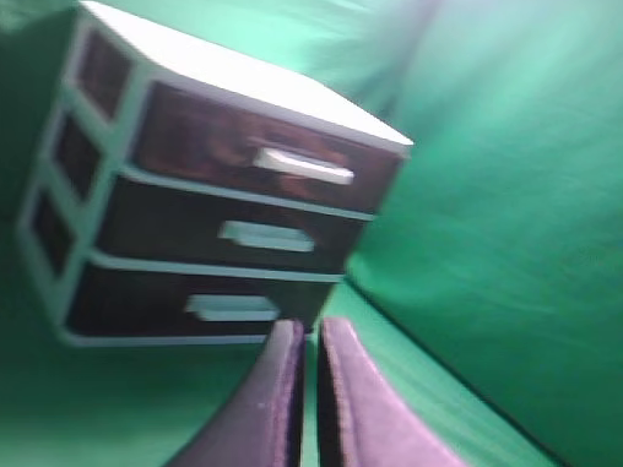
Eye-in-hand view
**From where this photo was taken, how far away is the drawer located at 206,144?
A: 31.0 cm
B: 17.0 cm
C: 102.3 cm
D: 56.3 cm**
D

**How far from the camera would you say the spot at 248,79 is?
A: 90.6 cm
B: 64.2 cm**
B

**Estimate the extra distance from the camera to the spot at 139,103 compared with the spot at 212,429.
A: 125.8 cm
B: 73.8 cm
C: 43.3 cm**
C

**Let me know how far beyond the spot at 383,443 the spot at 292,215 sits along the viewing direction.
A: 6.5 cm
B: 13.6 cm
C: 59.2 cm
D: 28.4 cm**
C

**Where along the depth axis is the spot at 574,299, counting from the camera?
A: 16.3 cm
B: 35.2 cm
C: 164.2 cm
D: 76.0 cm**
D

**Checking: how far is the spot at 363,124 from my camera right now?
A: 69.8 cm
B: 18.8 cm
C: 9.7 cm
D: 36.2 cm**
A

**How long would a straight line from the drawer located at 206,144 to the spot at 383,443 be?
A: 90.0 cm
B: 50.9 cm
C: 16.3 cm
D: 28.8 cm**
B

